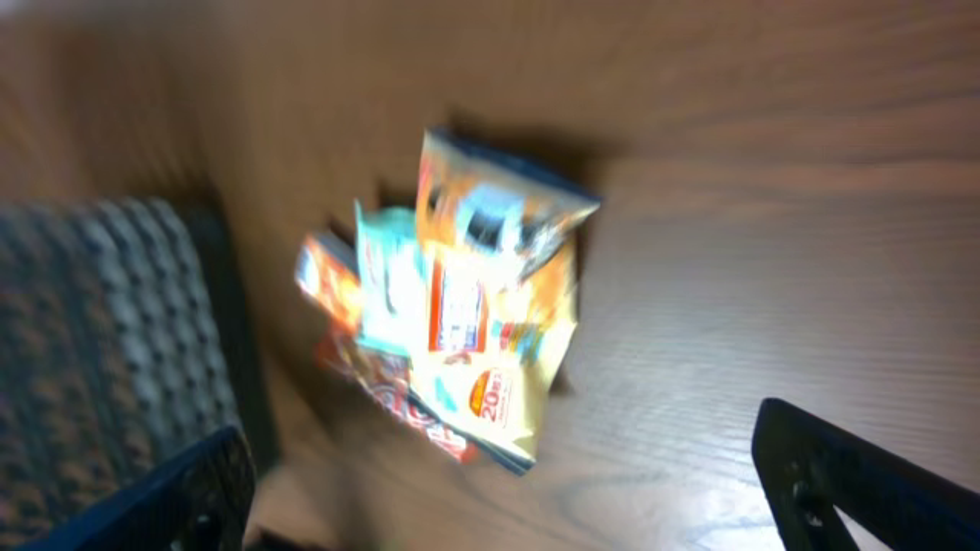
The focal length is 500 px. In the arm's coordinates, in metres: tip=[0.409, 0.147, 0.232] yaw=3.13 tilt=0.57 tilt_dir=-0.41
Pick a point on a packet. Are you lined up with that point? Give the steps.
Packet: at (501, 208)
Spot straight below the gripper: (692, 257)
Gap right in the image ~ -0.097 m
Gap up in the image ~ 0.029 m
Image right, in the arm's axes = (cos(yaw), sin(yaw)) = (cos(3.13), sin(3.13)) = (-1.000, 0.012)
Image up, in the arm's axes = (-sin(yaw), cos(yaw)) = (-0.012, -1.000)
Move = gap right * image right + gap up * image up = -0.097 * (-1.000, 0.012) + 0.029 * (-0.012, -1.000) = (0.097, -0.030) m
Target = tip + move = (0.409, 0.147) + (0.097, -0.030) = (0.506, 0.117) m
Length of the move = sqrt(0.097**2 + (-0.030)**2) = 0.102 m
Lined up (within 0.02 m)? 0.102 >= 0.02, so no
